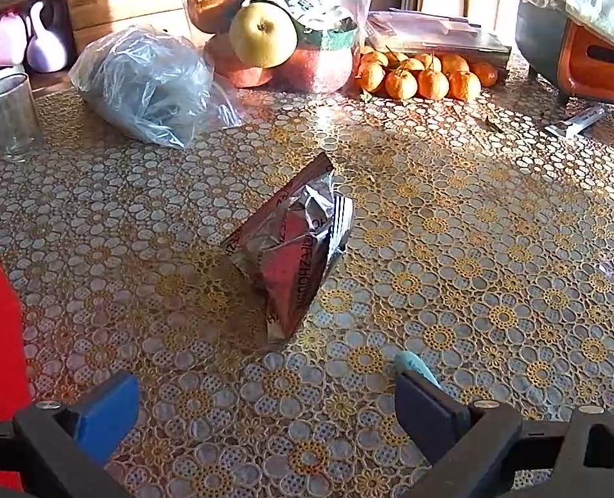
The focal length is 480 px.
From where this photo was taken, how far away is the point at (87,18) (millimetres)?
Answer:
1337 mm
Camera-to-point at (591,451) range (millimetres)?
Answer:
81 mm
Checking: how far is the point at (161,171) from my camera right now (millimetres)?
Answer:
405 mm
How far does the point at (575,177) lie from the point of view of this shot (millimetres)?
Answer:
419 mm
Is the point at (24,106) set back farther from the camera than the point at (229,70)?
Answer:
No
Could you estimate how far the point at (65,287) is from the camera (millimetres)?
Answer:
303 mm
